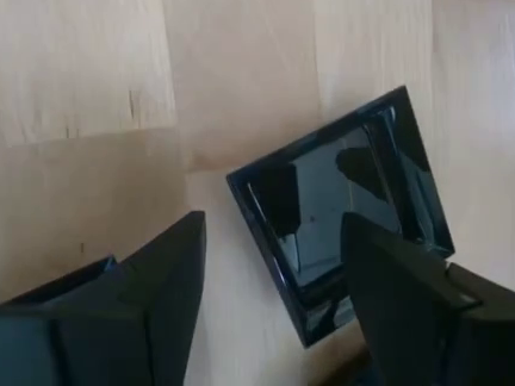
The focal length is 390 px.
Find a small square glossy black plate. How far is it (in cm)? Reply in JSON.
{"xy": [353, 169], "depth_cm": 11.4}
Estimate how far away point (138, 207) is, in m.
0.11
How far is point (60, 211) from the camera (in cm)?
10.5
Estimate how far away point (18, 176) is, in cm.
10.1
